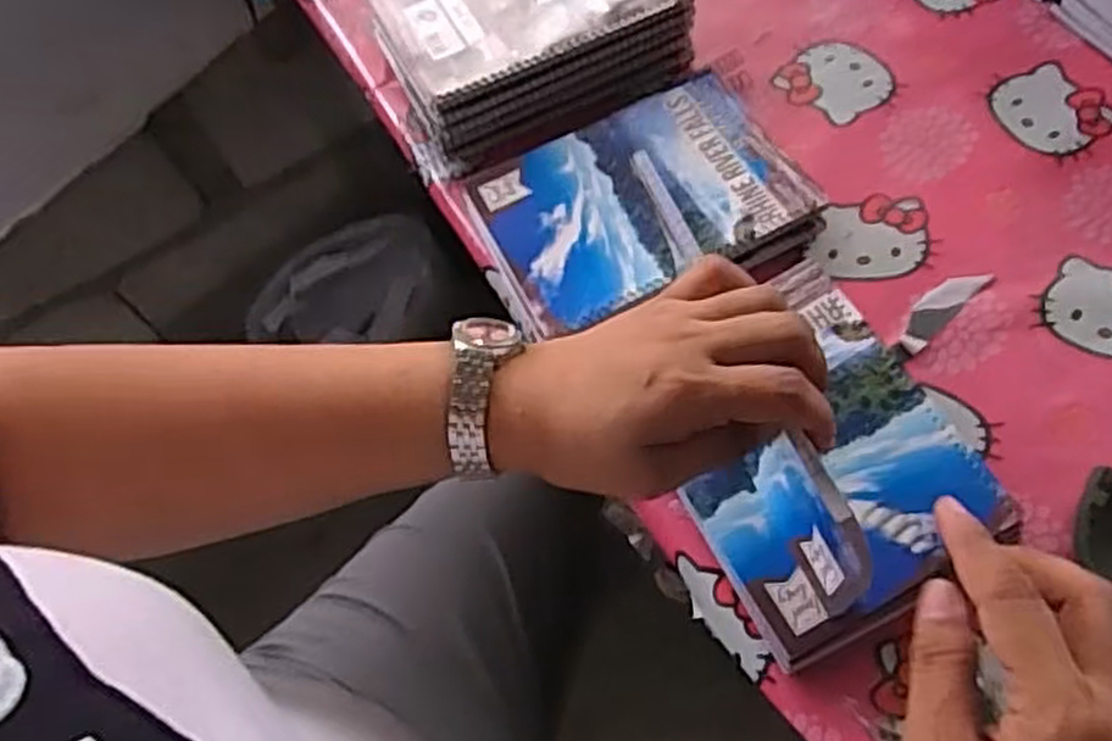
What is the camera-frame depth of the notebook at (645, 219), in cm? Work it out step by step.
Opposite edges: (508, 301), (796, 168)
True span across the view ≈ 21.0 cm
Span in pixels = √((796 − 508)² + (301 − 168)²) = 317 px
Focal length ≈ 920 px
Distance from the camera = focal length × true span / span in pixels = 920 × 21.0 / 317 = 60.9 cm
